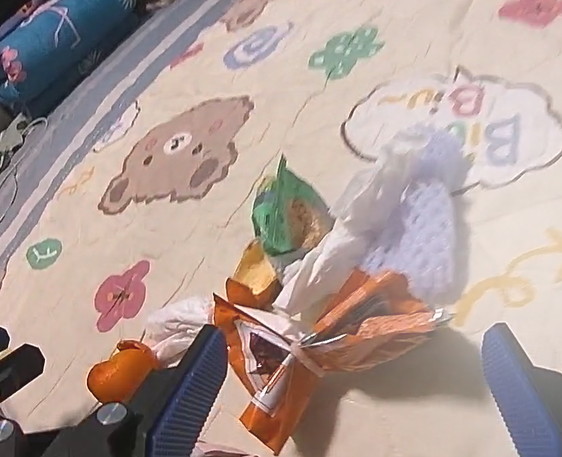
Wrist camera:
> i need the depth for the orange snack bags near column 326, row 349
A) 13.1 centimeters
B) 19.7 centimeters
B
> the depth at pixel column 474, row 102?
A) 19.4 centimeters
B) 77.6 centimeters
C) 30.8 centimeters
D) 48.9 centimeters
C
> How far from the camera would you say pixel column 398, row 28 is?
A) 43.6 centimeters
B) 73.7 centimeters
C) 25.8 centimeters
A
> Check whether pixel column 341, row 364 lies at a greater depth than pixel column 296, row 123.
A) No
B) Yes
A
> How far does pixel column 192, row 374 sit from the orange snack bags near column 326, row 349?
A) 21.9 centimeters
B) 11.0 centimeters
B
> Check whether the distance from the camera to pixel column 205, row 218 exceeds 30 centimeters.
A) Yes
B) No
A
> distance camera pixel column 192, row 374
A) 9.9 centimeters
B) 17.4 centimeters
A
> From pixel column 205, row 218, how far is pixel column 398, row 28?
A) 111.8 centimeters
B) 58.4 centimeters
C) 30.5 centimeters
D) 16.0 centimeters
C
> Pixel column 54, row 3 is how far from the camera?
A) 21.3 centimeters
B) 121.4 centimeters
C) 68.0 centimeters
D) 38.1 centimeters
B
